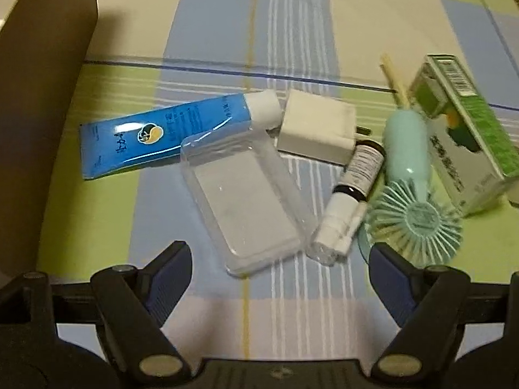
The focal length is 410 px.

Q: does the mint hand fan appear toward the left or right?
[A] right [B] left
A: A
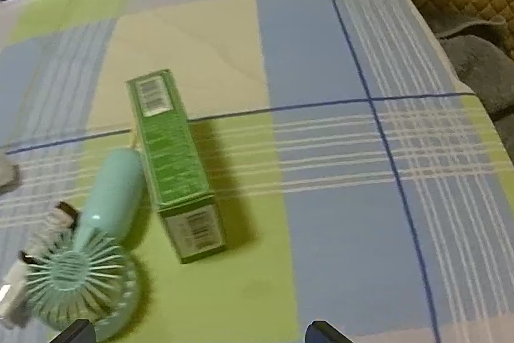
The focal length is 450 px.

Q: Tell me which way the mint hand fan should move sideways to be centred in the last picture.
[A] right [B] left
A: A
